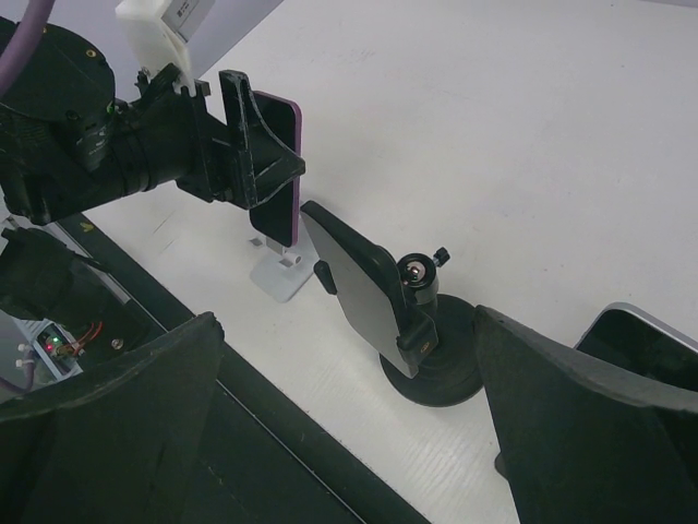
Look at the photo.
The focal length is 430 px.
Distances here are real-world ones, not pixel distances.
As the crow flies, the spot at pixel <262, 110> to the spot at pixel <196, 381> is 32.0 centimeters.
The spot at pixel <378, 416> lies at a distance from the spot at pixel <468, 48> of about 53.6 centimeters.
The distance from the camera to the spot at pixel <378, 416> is 40.7 centimeters.
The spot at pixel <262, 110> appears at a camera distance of 38.9 centimeters.
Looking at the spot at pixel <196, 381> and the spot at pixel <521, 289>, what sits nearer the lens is the spot at pixel <196, 381>.
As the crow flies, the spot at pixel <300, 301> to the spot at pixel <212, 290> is 12.2 centimeters.
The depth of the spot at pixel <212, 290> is 52.9 centimeters.
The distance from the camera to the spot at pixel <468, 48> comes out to 62.5 centimeters.
